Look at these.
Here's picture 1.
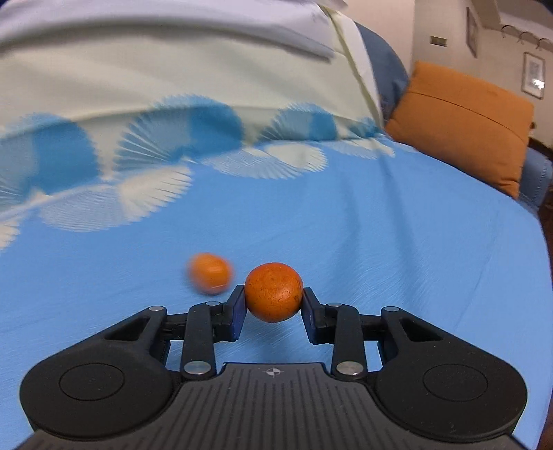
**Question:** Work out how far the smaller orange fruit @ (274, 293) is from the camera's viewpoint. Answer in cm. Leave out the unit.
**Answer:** 12.2

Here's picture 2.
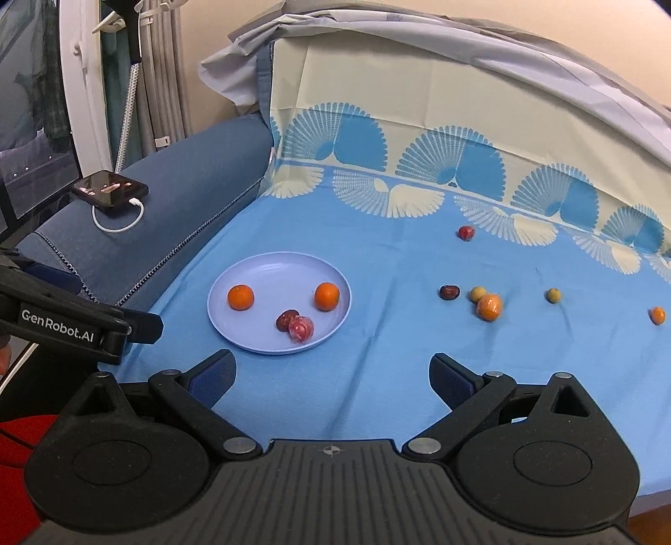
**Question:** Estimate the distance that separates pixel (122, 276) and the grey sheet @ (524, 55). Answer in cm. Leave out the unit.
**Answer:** 89.6

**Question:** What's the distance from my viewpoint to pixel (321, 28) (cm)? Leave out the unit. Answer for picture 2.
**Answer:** 57.4

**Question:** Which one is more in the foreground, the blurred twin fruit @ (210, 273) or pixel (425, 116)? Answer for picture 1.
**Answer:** blurred twin fruit @ (210, 273)

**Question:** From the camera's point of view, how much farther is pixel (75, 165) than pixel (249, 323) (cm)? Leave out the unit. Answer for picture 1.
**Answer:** 14.6

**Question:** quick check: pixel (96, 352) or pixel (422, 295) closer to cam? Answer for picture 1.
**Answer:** pixel (96, 352)

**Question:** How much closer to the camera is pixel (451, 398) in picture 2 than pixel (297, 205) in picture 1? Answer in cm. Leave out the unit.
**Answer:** 23.3

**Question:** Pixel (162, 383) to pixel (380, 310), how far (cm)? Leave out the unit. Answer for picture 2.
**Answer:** 37.7

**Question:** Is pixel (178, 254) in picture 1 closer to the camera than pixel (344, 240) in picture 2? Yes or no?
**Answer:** Yes

